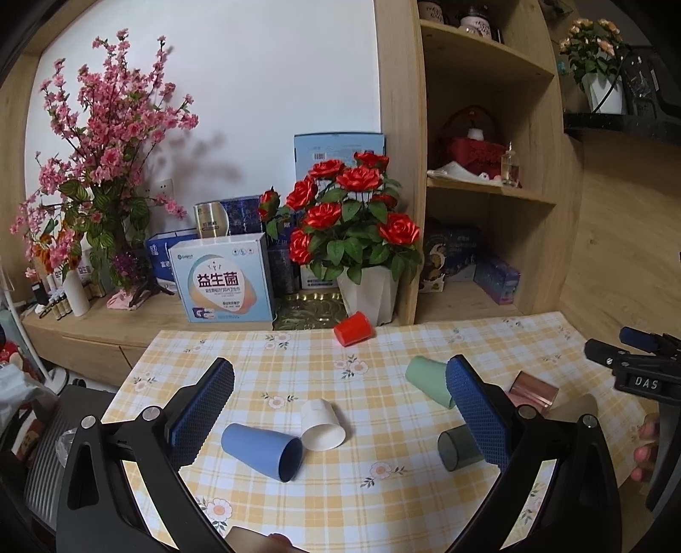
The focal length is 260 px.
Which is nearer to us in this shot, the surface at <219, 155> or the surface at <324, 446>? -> The surface at <324, 446>
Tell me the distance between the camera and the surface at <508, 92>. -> 54.3 centimetres
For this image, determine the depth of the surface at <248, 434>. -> 29.3 centimetres
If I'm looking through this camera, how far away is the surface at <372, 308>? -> 61.3 centimetres
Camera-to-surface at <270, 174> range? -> 79.3 centimetres
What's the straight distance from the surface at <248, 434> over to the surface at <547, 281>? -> 81.3 centimetres
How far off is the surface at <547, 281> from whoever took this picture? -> 58.8 centimetres
